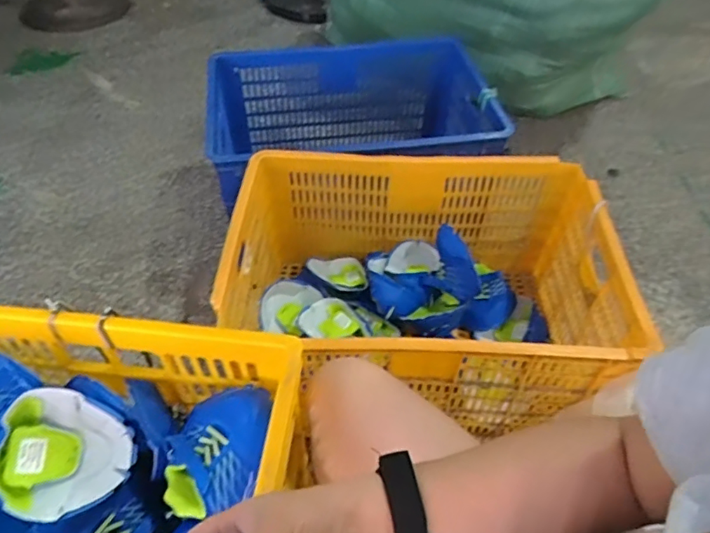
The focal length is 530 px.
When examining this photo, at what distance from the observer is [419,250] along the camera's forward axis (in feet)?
3.55

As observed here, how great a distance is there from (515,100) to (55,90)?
1.46 m

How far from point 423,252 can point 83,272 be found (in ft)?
2.48

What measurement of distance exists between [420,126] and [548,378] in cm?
90.4

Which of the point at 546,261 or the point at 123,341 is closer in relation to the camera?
the point at 123,341

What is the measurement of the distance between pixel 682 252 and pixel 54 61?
6.714 feet

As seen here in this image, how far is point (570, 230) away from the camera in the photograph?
957 millimetres

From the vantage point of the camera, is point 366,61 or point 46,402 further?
point 366,61

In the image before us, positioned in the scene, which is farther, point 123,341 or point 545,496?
point 123,341

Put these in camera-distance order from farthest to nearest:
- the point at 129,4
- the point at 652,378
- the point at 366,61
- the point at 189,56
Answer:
1. the point at 129,4
2. the point at 189,56
3. the point at 366,61
4. the point at 652,378

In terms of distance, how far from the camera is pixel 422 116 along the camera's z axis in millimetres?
1440

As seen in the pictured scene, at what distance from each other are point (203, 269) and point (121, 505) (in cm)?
67.5

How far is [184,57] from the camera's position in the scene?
194.5 cm

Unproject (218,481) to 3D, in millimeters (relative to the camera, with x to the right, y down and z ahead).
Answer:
(-142, 224, 548)

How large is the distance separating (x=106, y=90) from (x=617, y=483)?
183.5cm

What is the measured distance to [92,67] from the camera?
71.61 inches

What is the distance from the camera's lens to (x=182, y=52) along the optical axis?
1.97 metres

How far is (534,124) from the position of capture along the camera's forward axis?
1565 millimetres

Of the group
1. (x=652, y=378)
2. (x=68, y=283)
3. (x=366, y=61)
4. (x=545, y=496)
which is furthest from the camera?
(x=366, y=61)

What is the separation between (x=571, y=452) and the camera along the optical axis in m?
0.36

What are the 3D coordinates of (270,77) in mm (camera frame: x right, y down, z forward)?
(-212, -473, 1320)

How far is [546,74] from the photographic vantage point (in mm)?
1482

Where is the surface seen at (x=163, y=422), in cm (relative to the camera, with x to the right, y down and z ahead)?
(-21.5, 17.5, 59.1)
